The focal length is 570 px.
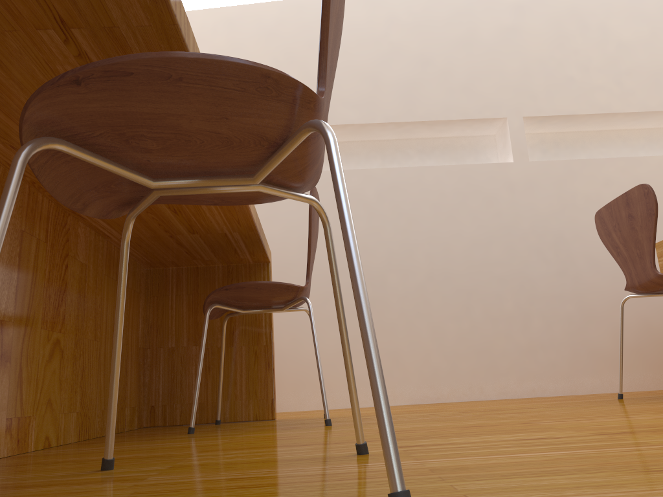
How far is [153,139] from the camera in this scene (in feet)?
1.97

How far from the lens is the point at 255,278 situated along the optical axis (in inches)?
82.4

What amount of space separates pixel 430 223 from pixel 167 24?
7.67 feet

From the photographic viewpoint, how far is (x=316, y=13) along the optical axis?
10.6ft

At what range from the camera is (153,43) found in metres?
0.77

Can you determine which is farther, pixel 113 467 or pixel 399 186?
pixel 399 186

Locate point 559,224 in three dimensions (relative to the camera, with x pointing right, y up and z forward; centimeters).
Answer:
(118, 13, 297)

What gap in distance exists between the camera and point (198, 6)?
3.37 m

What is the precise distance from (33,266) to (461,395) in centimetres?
208

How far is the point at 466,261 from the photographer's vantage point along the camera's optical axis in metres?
2.91

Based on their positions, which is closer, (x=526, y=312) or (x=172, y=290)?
(x=172, y=290)

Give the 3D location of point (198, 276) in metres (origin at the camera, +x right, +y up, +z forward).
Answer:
(-0.48, -0.10, 2.09)

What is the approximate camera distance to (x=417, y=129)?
10.5 ft

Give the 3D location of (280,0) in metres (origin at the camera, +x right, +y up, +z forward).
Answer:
(-0.29, 1.41, 3.26)

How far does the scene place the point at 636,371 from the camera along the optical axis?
2796 millimetres

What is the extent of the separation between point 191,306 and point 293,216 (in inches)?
39.8

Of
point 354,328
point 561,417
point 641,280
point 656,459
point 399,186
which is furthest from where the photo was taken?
point 399,186

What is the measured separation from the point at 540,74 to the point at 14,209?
283cm

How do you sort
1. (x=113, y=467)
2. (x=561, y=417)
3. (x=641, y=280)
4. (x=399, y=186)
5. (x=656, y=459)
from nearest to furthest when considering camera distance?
(x=656, y=459) → (x=113, y=467) → (x=561, y=417) → (x=641, y=280) → (x=399, y=186)

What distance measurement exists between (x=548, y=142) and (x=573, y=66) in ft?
1.40

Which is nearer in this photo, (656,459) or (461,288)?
(656,459)

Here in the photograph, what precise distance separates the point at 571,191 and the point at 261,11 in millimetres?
1964

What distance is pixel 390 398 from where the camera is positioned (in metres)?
2.74
